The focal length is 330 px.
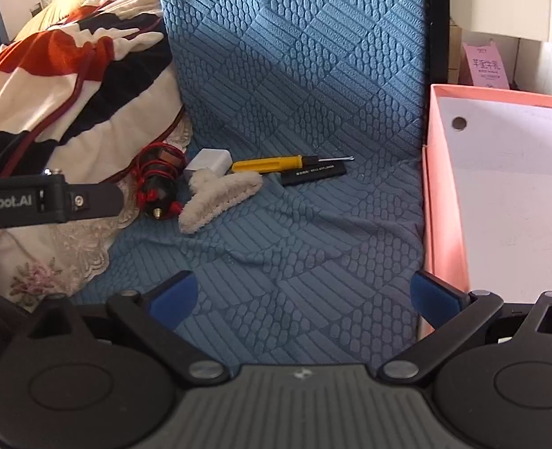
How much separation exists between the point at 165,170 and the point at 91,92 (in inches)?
5.91

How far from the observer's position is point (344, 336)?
0.27m

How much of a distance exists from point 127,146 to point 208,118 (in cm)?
14.0

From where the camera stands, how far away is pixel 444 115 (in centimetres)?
33.6

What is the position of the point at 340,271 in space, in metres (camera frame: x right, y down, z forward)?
(0.063, 0.046, 0.321)

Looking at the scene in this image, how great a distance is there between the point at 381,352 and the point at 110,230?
35.5 cm

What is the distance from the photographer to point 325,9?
32.8cm

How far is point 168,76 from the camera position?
17.96 inches

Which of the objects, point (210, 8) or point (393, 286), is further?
point (210, 8)

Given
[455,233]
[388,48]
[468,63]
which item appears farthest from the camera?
[468,63]

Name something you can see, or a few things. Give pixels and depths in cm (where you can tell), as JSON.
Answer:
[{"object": "black flat stick", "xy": [315, 175], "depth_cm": 42.0}, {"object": "lace-edged cloth", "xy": [75, 249]}, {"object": "yellow screwdriver", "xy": [268, 164], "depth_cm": 43.8}, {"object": "white charger cube", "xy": [208, 162], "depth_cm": 45.0}]

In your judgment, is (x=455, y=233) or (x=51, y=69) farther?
(x=51, y=69)

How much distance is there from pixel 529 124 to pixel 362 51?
227 mm

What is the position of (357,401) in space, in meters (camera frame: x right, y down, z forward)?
(0.013, 0.031, 0.050)

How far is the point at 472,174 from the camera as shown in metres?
0.37

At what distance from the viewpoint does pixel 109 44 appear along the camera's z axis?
38.3 cm

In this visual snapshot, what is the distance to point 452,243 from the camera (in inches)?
7.83

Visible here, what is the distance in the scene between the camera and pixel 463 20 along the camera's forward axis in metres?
0.27
